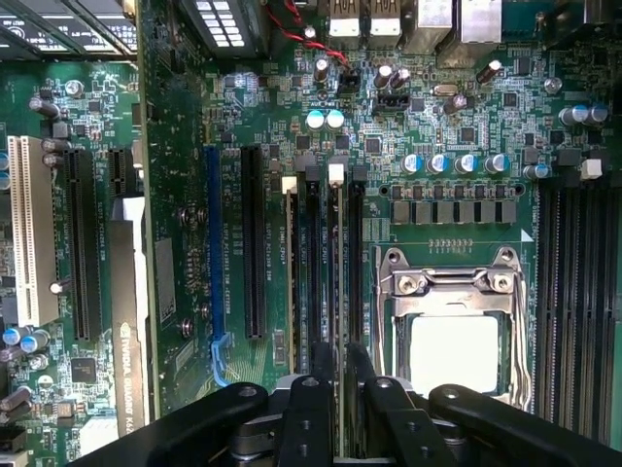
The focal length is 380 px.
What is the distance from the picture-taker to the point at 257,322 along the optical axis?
18.6 cm

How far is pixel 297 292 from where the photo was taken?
18.6cm

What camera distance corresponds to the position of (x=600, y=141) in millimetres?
186

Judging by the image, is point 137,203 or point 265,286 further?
point 265,286

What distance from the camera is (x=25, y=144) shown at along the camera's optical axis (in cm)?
16.7

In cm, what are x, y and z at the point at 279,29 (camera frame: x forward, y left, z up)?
(17.0, 1.4, 9.3)

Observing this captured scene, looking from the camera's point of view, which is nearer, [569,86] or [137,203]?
[137,203]

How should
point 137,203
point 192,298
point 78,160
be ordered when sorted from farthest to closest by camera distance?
point 78,160, point 192,298, point 137,203

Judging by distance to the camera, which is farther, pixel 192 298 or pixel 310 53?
pixel 310 53

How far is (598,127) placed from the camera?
0.186 meters

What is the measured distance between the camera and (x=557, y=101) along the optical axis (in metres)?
0.184

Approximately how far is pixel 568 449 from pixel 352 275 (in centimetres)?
11.5

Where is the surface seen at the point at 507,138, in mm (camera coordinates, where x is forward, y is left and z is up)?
(185, -96, 48)

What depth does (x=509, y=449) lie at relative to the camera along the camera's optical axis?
0.282ft

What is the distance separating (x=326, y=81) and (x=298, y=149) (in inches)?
1.37

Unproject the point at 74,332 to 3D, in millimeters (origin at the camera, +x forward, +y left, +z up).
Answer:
(178, 111, -44)

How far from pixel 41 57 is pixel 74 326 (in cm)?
12.7

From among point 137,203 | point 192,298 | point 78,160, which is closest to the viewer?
point 137,203

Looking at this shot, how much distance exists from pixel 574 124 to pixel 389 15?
10.3 cm

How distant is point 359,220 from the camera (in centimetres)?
18.3

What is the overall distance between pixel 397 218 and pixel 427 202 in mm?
16

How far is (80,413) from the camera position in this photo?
0.190 m

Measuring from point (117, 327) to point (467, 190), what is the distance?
16.1cm
